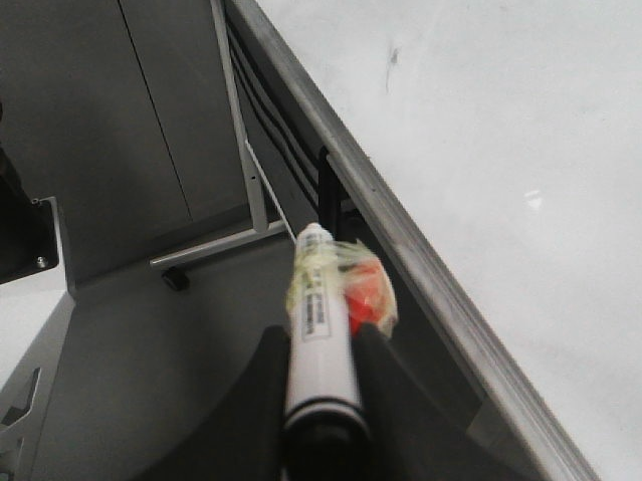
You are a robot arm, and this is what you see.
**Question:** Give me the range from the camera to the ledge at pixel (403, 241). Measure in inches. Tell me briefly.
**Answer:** Maybe 11.4 inches.

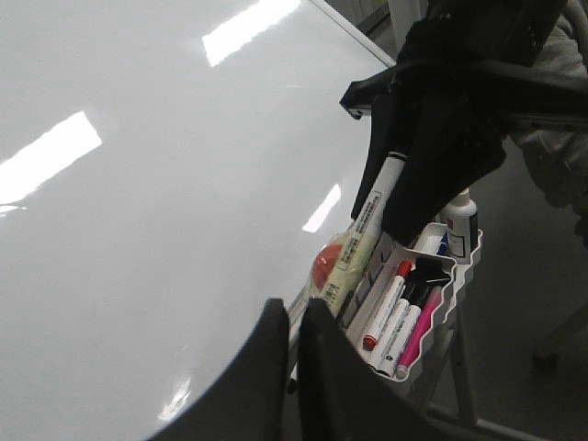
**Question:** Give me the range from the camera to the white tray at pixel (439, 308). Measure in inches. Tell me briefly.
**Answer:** Maybe 20.9 inches.

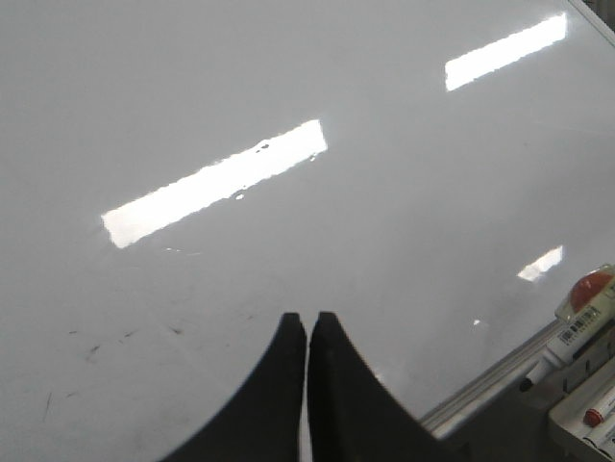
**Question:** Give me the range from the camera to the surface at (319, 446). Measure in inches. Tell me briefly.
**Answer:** Maybe 3.4 inches.

